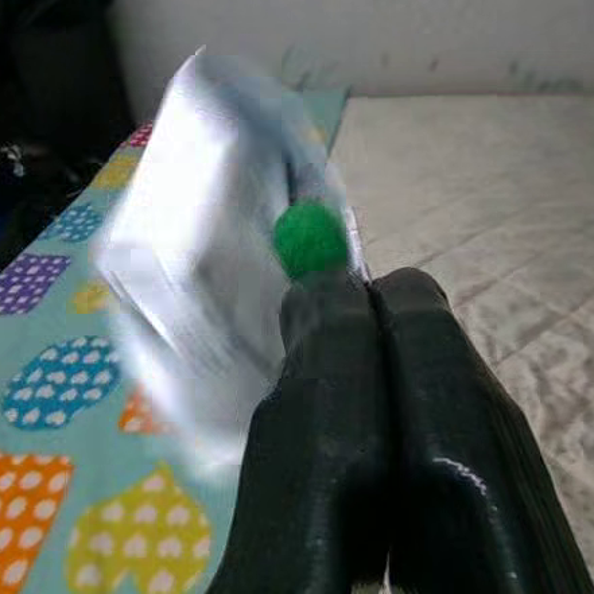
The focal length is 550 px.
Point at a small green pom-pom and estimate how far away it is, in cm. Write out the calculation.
Position in the image: (311, 244)
Endpoints: (274, 246), (343, 230)
Apparent size = sqrt((343 - 274)^2 + (246 - 230)^2) = 71 px
True size ≈ 1.5 cm
Distance from the camera = focal length * true size / apparent size = 550 * 1.5 / 71 = 11.6 cm
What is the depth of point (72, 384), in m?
0.618
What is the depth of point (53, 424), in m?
0.574
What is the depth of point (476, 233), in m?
0.804
